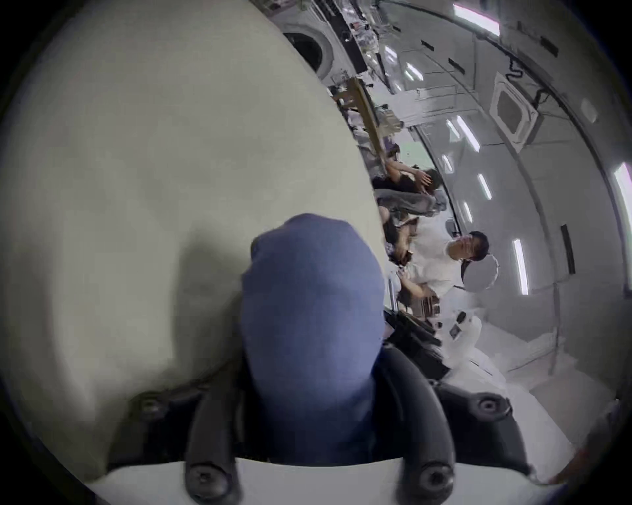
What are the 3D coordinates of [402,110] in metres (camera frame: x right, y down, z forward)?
(2.769, -4.613, 4.491)

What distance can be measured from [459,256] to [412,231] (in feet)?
1.317

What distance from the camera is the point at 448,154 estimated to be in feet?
17.780

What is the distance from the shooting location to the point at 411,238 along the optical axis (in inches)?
51.03

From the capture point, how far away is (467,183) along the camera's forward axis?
485.7cm

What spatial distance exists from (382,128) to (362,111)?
0.894 feet

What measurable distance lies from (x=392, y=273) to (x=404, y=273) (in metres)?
0.552

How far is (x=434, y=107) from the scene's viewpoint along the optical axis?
4.124 m

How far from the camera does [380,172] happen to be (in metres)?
1.440

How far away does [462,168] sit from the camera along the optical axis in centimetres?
493.7

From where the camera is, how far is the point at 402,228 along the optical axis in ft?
4.310

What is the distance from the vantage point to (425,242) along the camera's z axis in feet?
4.058

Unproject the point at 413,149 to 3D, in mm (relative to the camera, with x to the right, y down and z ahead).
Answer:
(2731, -2902, 4278)

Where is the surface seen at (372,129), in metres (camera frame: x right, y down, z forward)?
(0.438, -0.962, 1.208)

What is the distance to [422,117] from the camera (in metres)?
4.598

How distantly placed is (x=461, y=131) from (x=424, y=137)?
1.718 meters
